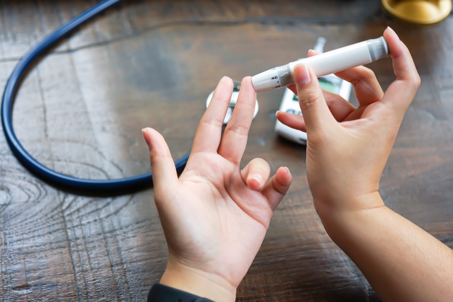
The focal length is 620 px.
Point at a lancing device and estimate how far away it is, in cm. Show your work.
Location: (324, 63)
Opposite edges: (251, 83), (388, 46)
Span in the image = √((388 - 251)² + (83 - 46)²) = 142 px
Physical span ≈ 10.2 cm
Distance = focal length × physical span / span in the image = 620 × 10.2 / 142 = 44.5 cm
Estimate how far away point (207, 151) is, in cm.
45.8
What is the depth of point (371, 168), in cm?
43.4
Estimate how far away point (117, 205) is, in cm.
49.5
